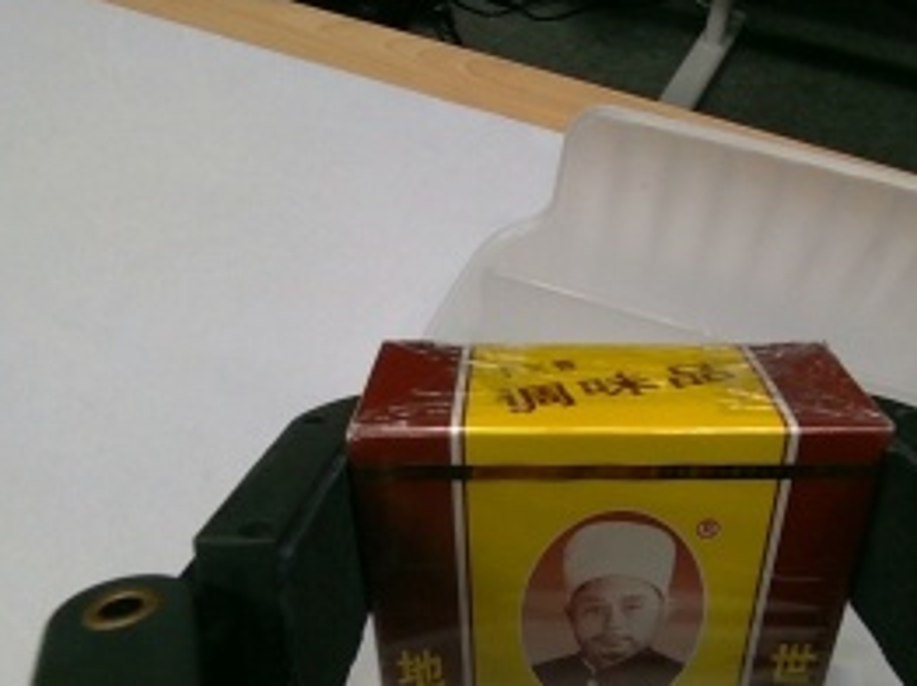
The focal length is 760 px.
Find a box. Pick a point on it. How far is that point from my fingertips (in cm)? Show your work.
Where the fingertips would meet: at (601, 435), depth ≈ 11.2 cm
Box: at (610, 491), depth ≈ 8.2 cm
Forward = object depth − fingertip depth = 8.2 − 11.2 = -3.0 cm
Right of the fingertips ≈ -0.1 cm
Down from the fingertips ≈ 0.4 cm
Distance = √(forward² + right² + down²) = √((-3.0)² + (-0.1)² + 0.4²) = 3.0 cm
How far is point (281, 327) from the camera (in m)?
0.276
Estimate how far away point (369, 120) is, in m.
0.347
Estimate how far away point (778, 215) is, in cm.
21.5
